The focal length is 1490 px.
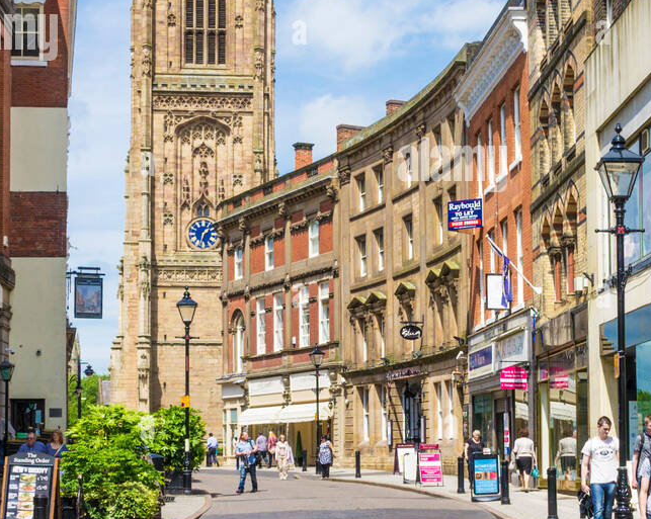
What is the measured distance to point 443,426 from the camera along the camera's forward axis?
54.5 meters

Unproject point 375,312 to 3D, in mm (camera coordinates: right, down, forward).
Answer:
(2069, 2186, 62181)

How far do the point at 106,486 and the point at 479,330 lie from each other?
1021 inches

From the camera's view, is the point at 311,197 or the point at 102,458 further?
the point at 311,197

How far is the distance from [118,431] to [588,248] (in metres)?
14.1

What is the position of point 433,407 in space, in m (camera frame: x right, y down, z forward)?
(4.02, 5.48, 55.40)

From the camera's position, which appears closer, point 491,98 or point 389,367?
point 491,98

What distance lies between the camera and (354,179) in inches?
2551

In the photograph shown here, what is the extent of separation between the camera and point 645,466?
1364cm

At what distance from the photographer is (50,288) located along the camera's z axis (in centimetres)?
5600

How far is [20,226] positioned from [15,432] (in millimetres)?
8037

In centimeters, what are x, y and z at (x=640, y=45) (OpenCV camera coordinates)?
(602, -411, 2813)

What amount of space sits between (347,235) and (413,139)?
30.0 ft

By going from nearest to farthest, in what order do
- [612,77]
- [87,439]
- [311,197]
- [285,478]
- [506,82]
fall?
[87,439] < [612,77] < [506,82] < [285,478] < [311,197]

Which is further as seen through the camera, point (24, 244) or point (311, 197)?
point (311, 197)

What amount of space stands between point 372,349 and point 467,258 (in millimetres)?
13509

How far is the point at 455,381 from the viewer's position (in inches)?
2055

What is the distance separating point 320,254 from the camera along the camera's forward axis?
68795 mm

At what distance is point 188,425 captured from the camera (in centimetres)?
4122

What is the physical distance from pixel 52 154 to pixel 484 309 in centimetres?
1889

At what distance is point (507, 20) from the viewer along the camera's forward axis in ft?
139

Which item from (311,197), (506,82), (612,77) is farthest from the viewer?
(311,197)

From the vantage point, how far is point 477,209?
1740 inches
